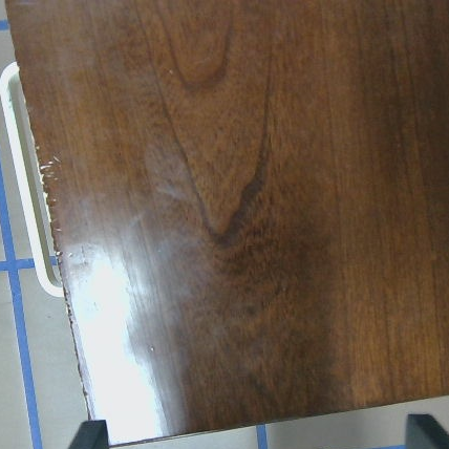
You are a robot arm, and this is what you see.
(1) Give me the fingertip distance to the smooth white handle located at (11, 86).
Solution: Approx. 328 mm.
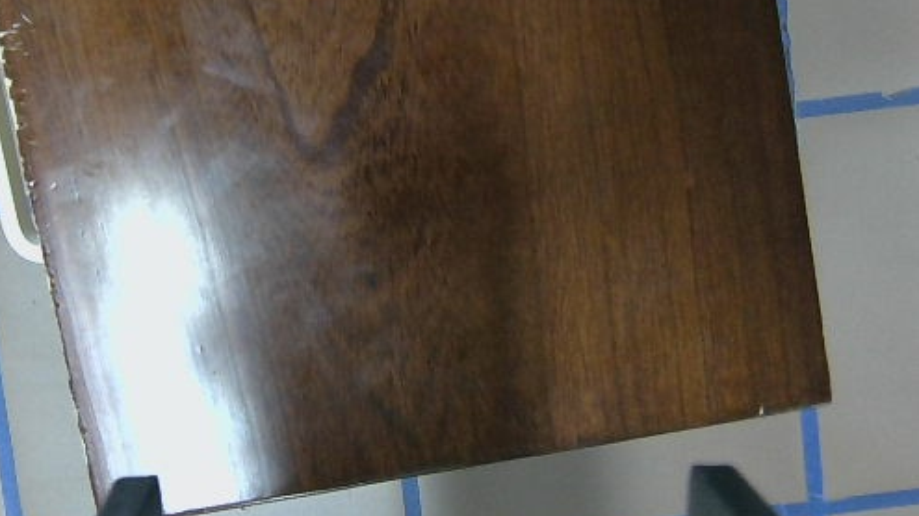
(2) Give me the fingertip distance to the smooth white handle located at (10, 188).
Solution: Approx. 282 mm.
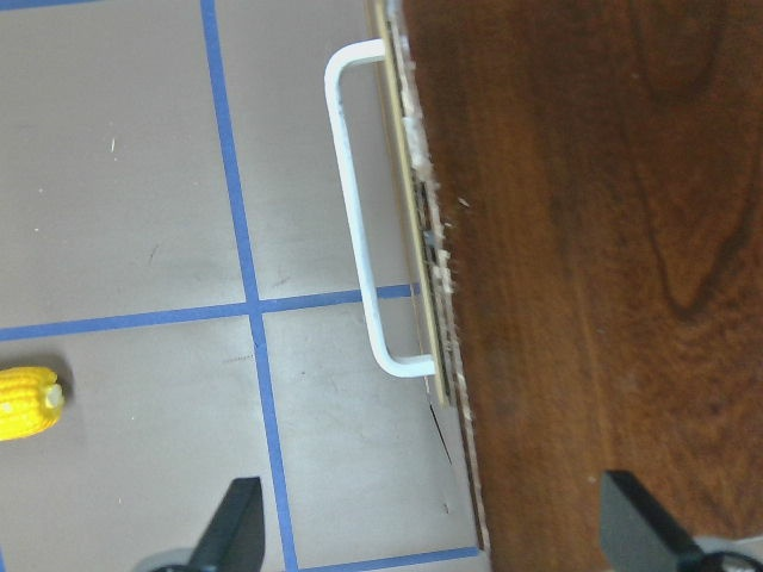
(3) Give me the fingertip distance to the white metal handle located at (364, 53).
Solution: Approx. 229 mm.
